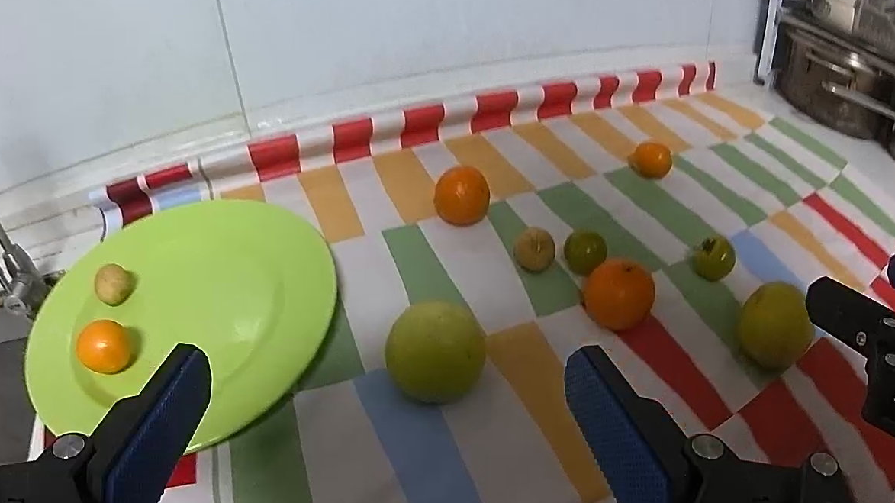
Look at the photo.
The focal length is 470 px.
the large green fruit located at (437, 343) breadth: 4.7 cm.
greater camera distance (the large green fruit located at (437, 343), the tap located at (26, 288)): The tap.
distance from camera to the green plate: 30.4 cm.
